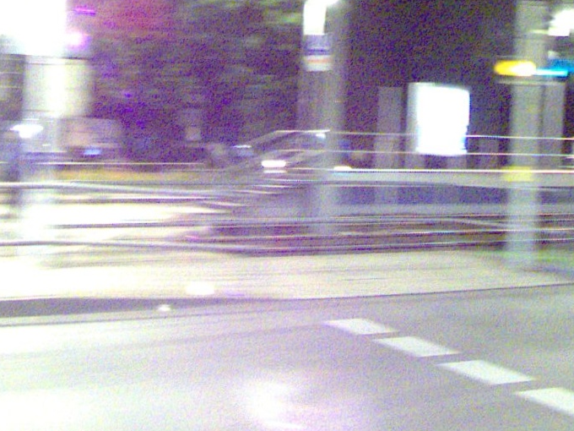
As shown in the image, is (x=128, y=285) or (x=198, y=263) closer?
(x=128, y=285)

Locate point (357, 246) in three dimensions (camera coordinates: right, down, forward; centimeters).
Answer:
(99, 42, 1257)

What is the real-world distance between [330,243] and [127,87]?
2663 cm

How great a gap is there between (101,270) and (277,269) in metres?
2.04

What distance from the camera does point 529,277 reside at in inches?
381

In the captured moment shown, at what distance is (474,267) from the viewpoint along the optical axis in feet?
33.4

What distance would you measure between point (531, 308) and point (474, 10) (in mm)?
35497

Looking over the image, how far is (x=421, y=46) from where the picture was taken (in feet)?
131

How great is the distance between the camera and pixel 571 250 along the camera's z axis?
12816mm

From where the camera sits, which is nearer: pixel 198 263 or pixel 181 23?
pixel 198 263

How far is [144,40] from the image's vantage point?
35.7 meters

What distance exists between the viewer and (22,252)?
9648 millimetres

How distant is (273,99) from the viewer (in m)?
33.4

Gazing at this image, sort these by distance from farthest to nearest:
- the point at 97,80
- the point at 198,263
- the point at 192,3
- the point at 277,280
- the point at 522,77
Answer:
the point at 97,80
the point at 192,3
the point at 522,77
the point at 198,263
the point at 277,280

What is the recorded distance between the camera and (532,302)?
8.22m

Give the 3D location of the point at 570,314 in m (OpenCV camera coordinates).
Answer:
(2.46, 0.82, 7.97)

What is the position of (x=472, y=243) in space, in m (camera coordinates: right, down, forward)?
(2.79, 0.39, 13.53)

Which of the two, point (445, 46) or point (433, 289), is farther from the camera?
point (445, 46)

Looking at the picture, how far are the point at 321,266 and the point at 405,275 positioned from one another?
2.99 ft

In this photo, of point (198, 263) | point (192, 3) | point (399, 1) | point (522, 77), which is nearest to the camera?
point (198, 263)

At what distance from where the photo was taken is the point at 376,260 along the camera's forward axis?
1015 centimetres

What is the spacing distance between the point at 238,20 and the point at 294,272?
27071 mm

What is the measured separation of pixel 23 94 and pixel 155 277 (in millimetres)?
30303
